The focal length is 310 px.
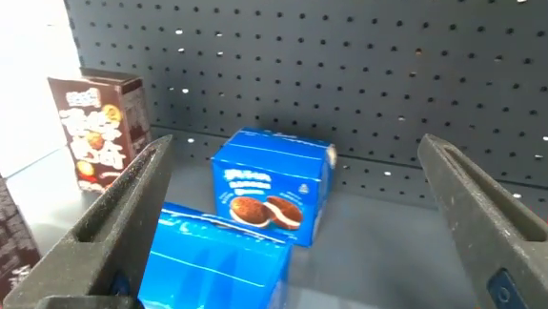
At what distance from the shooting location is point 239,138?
33.8 cm

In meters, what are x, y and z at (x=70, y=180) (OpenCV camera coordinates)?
(-0.276, 0.036, 0.419)

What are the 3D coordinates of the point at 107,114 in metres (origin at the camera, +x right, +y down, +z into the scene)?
(-0.173, -0.041, 0.324)

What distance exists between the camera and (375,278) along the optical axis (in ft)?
0.982

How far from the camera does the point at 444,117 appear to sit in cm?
34.4

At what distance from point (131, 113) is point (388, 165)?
0.994 feet

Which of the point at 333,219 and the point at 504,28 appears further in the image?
the point at 333,219

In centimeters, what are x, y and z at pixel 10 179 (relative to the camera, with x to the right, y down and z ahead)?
(-35.8, 3.4, 41.7)

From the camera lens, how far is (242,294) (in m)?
0.169

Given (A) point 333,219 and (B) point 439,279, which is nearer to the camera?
(B) point 439,279

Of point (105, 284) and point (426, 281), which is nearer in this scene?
point (105, 284)

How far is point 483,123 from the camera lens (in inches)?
13.23

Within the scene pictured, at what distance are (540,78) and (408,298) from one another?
0.812ft

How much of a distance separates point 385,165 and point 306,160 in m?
0.135

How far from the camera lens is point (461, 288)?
0.965 feet

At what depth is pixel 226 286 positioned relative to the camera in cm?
17.2

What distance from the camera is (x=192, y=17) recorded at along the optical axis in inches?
14.17

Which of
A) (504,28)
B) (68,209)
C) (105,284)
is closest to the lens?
(105,284)

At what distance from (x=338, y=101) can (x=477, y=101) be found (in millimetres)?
144

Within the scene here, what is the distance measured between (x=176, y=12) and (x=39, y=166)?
0.299 m

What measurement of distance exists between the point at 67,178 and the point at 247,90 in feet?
0.908

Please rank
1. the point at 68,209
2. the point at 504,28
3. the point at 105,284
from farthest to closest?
the point at 68,209, the point at 504,28, the point at 105,284

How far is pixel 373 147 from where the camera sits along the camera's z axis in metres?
0.380
